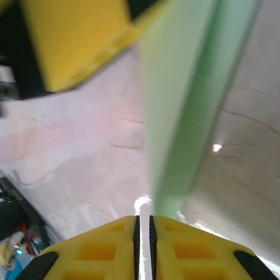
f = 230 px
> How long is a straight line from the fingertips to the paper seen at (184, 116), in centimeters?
5 centimeters
